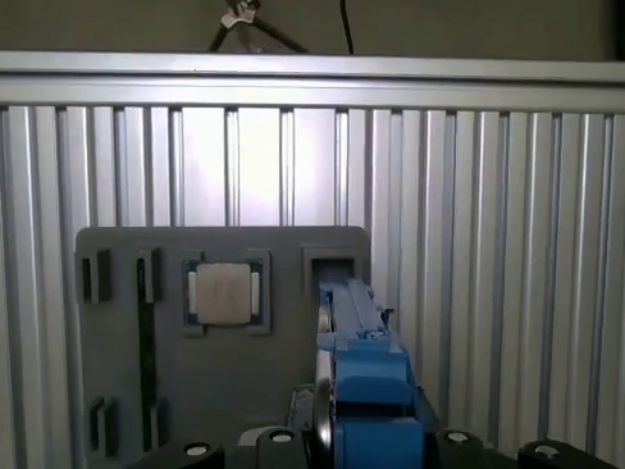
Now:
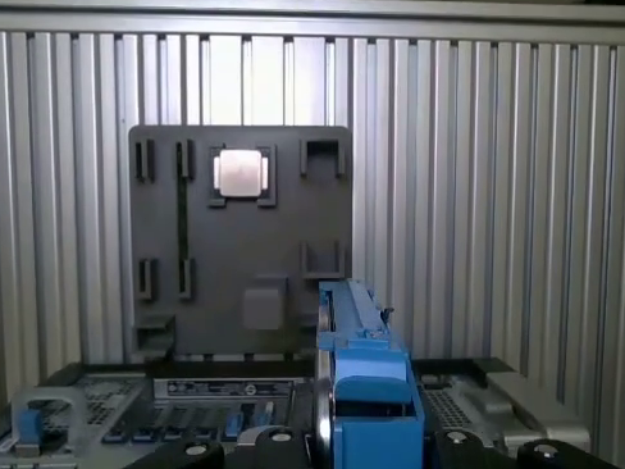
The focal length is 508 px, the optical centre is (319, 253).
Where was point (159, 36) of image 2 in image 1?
[115, 108]
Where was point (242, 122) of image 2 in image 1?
[227, 218]
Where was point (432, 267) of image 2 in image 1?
[474, 402]
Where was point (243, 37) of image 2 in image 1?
[227, 109]
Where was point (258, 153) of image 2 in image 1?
[246, 266]
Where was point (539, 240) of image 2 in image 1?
[613, 365]
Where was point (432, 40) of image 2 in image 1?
[476, 108]
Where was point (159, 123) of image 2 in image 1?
[117, 222]
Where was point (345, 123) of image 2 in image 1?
[362, 220]
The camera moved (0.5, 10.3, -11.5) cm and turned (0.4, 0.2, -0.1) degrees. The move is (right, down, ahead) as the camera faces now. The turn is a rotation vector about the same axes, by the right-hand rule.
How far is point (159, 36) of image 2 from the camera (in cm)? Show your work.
Same point in image 1: (115, 108)
Lens distortion: small
With the camera's turn undone = (115, 108) rotated by (-0.4, -0.2, 0.1) degrees = (114, 111)
Shift in y = 111 − 36 = 75 px
Pixels from centre = 111 − 253 = -142 px
Depth = (focal length × move down − pixels from centre × move ahead) / shift = (508 × 10.3 − (-142) × (-11.5)) / 75 = (5232.4 − 1633) / 75 = 3599.4 / 75 = 48.0 cm
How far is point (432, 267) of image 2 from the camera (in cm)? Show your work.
Same point in image 1: (474, 402)
Lens distortion: small
With the camera's turn undone = (474, 402) rotated by (-0.4, -0.2, 0.1) degrees = (472, 406)
Shift in y = 406 − 267 = 139 px
Pixels from centre = 406 − 253 = 153 px
Depth = (focal length × move down − pixels from centre × move ahead) / shift = (508 × 10.3 − 153 × (-11.5)) / 139 = (5232.4 − (-1759.5)) / 139 = 6991.9 / 139 = 50.3 cm
